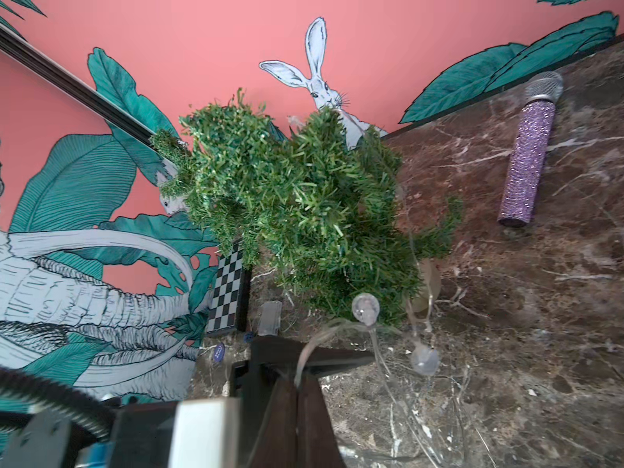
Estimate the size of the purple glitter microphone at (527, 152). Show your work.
Actual size ≈ 23.6 cm
Edge pixels: (510, 226), (548, 71)
Size in pixels = √((548 − 510)² + (226 − 71)²) = 160 px
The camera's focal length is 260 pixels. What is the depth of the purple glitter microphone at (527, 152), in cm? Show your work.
Distance from the camera = focal length × actual size ÷ size in pixels = 260 × 23.6 ÷ 160 = 38.4 cm
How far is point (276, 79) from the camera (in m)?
0.609
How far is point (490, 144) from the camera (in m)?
0.465
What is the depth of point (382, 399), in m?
0.423
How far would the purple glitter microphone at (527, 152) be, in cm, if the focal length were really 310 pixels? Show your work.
Distance from the camera = focal length × actual size ÷ size in pixels = 310 × 23.6 ÷ 160 = 45.7 cm
